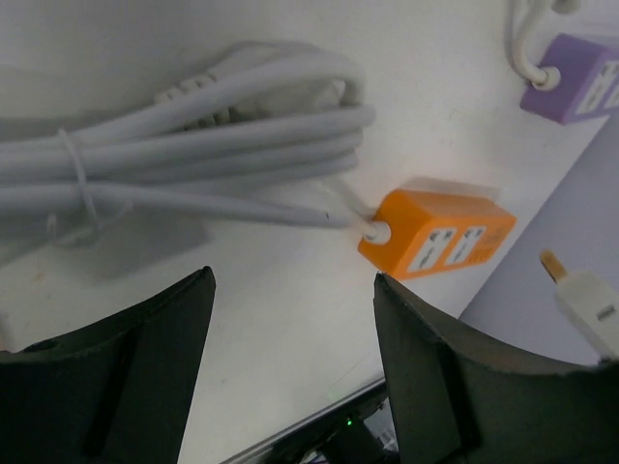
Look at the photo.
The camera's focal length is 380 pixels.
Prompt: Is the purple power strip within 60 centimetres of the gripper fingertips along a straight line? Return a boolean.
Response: true

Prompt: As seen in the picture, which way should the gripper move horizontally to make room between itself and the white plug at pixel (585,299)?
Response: left

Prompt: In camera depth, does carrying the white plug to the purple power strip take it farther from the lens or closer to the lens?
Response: farther

